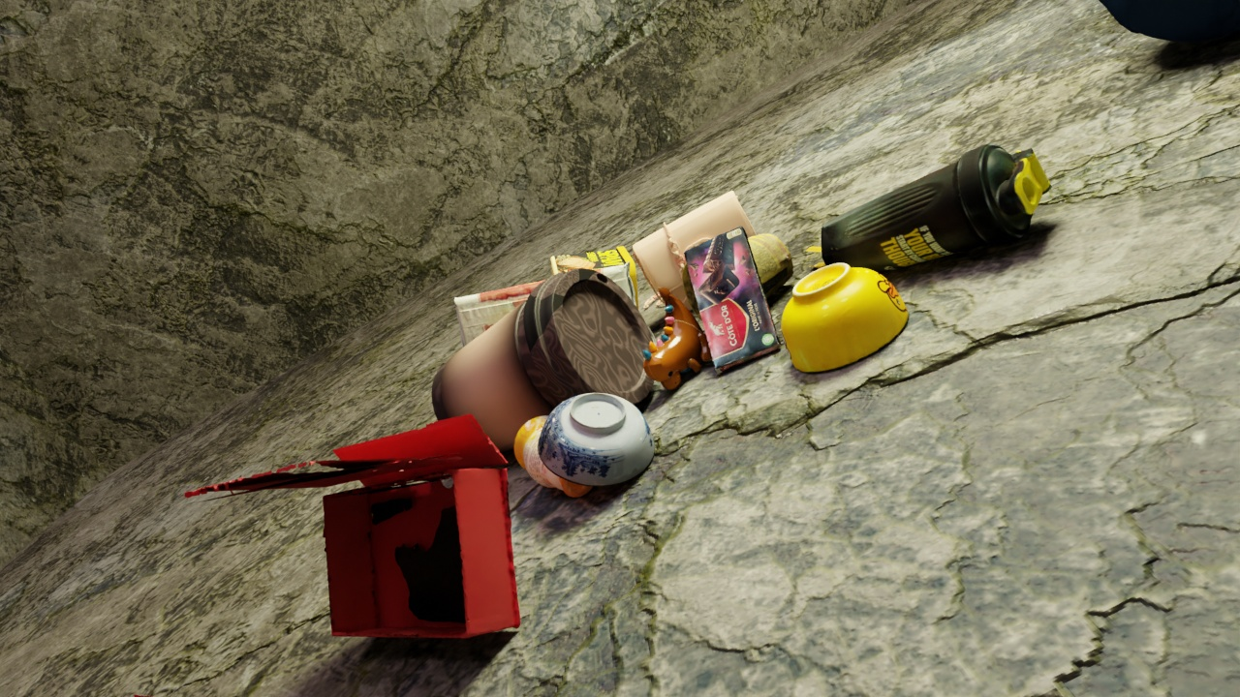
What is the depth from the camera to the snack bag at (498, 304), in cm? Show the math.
Opposite edges: (457, 321), (630, 279)
True size across the view ≈ 22.3 cm
Size in the image = √((630 - 457)² + (321 - 279)²) = 178 px
Focal length ≈ 890 px
Distance = focal length · true size / size in the image = 890 · 22.3 / 178 = 111.5 cm
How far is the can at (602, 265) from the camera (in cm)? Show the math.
Opposite edges: (549, 259), (638, 293)
True size across the view ≈ 12.9 cm
Size in the image = √((638 - 549)² + (293 - 259)²) = 95 px
Distance = focal length · true size / size in the image = 890 · 12.9 / 95 = 120.9 cm
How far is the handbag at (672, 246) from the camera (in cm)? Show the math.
Opposite edges: (645, 277), (746, 213)
True size across the view ≈ 16.6 cm
Size in the image = √((746 - 645)² + (277 - 213)²) = 120 px
Distance = focal length · true size / size in the image = 890 · 16.6 / 120 = 123.1 cm
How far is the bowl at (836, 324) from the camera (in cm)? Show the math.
Opposite edges: (783, 335), (898, 292)
True size across the view ≈ 11.6 cm
Size in the image = √((898 - 783)² + (335 - 292)²) = 123 px
Distance = focal length · true size / size in the image = 890 · 11.6 / 123 = 83.9 cm
